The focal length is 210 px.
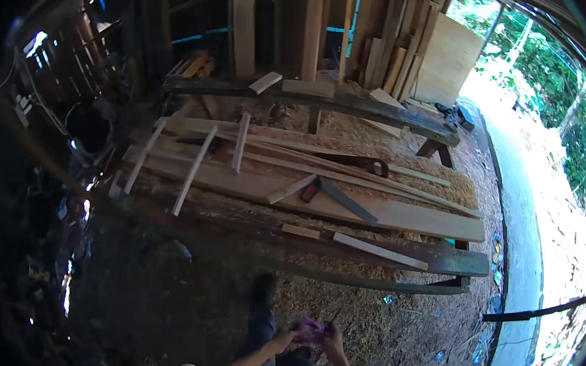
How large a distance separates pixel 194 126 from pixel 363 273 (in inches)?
51.73

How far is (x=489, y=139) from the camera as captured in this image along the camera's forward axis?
6.772 feet

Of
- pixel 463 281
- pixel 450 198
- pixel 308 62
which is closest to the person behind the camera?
pixel 463 281

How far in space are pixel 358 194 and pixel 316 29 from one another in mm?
1588

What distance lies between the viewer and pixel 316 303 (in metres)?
1.156

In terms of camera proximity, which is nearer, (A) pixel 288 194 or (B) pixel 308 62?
(A) pixel 288 194

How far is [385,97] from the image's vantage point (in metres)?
2.026

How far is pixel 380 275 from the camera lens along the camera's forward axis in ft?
3.900

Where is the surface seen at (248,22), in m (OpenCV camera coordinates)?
(-0.424, -1.504, 1.530)

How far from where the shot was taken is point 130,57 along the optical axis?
6.427 feet

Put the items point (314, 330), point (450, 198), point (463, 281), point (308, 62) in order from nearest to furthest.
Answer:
1. point (314, 330)
2. point (463, 281)
3. point (450, 198)
4. point (308, 62)

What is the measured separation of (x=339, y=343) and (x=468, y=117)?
3230mm

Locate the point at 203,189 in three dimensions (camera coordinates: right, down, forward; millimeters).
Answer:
(-398, 26, 885)

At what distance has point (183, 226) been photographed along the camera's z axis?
1.252 metres

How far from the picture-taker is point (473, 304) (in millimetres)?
969

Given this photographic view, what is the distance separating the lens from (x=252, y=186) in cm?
87.3

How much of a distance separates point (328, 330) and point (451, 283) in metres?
0.701

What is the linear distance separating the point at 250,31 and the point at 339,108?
4.058 feet

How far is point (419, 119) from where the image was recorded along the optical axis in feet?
3.775

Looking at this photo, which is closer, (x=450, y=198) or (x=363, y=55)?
(x=450, y=198)

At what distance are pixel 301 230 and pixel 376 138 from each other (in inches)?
55.55

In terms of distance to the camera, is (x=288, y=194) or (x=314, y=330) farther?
(x=288, y=194)

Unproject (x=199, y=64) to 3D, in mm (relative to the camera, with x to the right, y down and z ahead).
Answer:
(-1036, -1307, 1891)
